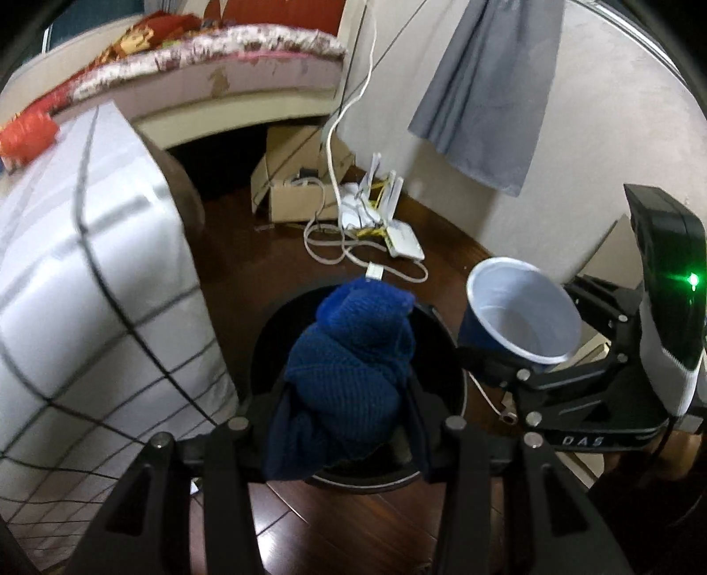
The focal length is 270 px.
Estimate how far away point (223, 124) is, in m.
0.533
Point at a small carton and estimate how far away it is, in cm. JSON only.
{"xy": [293, 148], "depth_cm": 79.3}
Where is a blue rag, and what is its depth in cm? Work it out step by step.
Pixel: (347, 370)
Endpoints: (285, 370), (401, 400)
Size in the image = √((401 - 285)² + (400 - 370)²) = 120 px
Real size ≈ 4.5 cm
Distance from the camera = focal length × real size / size in the image = 270 × 4.5 / 120 = 10.1 cm
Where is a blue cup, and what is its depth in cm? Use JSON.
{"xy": [519, 312], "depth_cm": 17.5}
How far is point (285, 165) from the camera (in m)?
0.815
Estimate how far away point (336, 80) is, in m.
0.656
